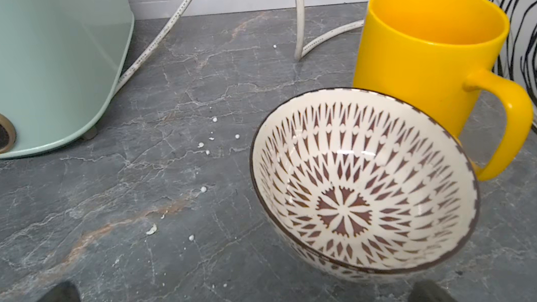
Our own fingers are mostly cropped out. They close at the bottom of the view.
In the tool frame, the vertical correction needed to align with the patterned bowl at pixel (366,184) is 5.4 cm down.
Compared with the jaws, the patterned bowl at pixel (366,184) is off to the right.
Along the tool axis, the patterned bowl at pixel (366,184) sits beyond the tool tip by 11.3 cm.
